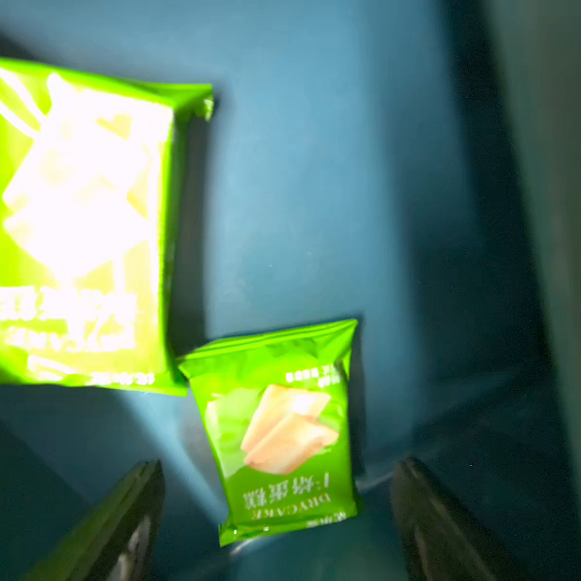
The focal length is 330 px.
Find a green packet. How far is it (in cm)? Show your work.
Pixel: (67, 144)
Endpoints: (42, 382), (70, 70)
Size in pixels = √((70 − 42)² + (382 − 70)²) = 313 px
Actual size ≈ 8.4 cm
Depth = focal length × actual size / size in pixels = 330 × 8.4 / 313 = 8.9 cm
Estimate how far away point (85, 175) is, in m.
0.09
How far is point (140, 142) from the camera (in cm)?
8.7
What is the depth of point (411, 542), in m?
0.09
